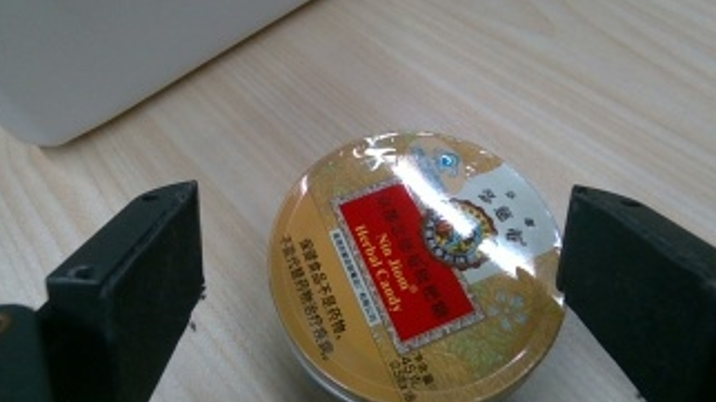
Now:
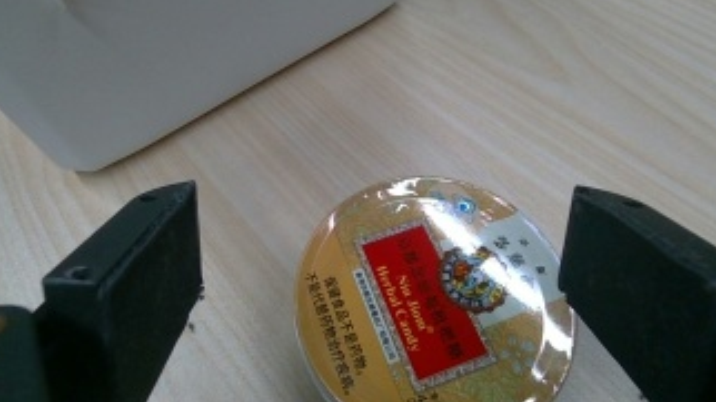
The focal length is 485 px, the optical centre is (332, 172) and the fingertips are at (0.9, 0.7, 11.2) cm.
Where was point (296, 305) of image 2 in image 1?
[270, 270]
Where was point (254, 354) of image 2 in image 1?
[232, 326]
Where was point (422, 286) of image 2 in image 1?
[403, 245]
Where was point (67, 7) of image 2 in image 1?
out of view
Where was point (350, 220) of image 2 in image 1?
[325, 180]
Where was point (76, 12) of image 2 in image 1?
out of view
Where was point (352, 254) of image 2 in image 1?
[329, 214]
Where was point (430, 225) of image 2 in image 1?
[411, 181]
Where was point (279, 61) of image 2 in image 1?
[251, 25]
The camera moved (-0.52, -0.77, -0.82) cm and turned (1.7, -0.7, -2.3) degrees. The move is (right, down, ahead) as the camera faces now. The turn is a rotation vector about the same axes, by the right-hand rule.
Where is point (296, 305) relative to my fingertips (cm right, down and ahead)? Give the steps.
Match in image 1: (270, 270)
Lens distortion: small
Corrected for the turn = (270, 270) rotated by (-1.7, 0.7, 2.3) degrees = (271, 282)
Shift in x = 271 - 296 = -25 px
Pixels from centre = 271 - 332 = -61 px
Depth = (focal length * move right - pixels from centre * move ahead) / shift = (485 * (-0.52) - (-61) * (-0.82)) / (-25) = (-252.2 - 50.02) / (-25) = -302.22 / (-25) = 12.1 cm
Right of the camera = (x - centre x) * depth / focal length = (296 - 332) * 12.1 / 485 = -0.9 cm
Down from the camera = (y - centre y) * depth / focal length = (305 - 172) * 12.1 / 485 = 3.3 cm
Offset = (right, down, depth) - fingertips = (-0.9, 3.3, 12.1) - (0.9, 0.7, 11.2) = (-1.8, 2.6, 0.9) cm
Is that point where the fingertips would close? no
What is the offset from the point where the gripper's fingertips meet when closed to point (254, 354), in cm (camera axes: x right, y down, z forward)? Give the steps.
Match in image 1: (232, 326)
Lens distortion: small
Corrected for the turn = (232, 326) rotated by (-1.7, 0.7, 2.3) degrees = (231, 338)
Shift in x = 231 - 254 = -23 px
Pixels from centre = 231 - 332 = -101 px
Depth = (focal length * move right - pixels from centre * move ahead) / shift = (485 * (-0.52) - (-101) * (-0.82)) / (-23) = (-252.2 - 82.82) / (-23) = -335.02 / (-23) = 14.6 cm
Right of the camera = (x - centre x) * depth / focal length = (254 - 332) * 14.6 / 485 = -2.3 cm
Down from the camera = (y - centre y) * depth / focal length = (354 - 172) * 14.6 / 485 = 5.5 cm
Offset = (right, down, depth) - fingertips = (-2.3, 5.5, 14.6) - (0.9, 0.7, 11.2) = (-3.2, 4.8, 3.4) cm
Is that point where the fingertips would close? no
